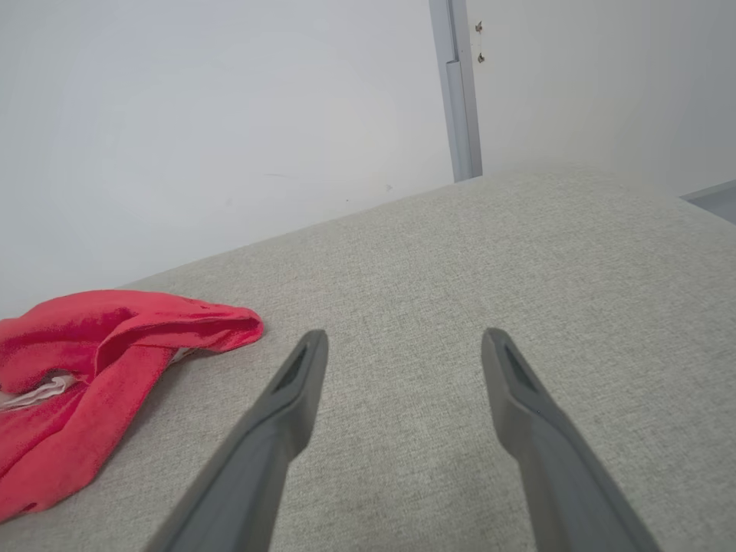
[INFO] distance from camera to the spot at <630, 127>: 63 cm.
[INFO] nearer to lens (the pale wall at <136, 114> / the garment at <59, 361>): The garment.
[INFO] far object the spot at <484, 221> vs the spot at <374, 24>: The spot at <374, 24>.
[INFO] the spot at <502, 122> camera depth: 58 cm.
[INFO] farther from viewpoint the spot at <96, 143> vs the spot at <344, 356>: The spot at <96, 143>.
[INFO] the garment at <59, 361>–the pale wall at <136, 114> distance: 35 cm.
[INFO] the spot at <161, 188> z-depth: 51 cm.
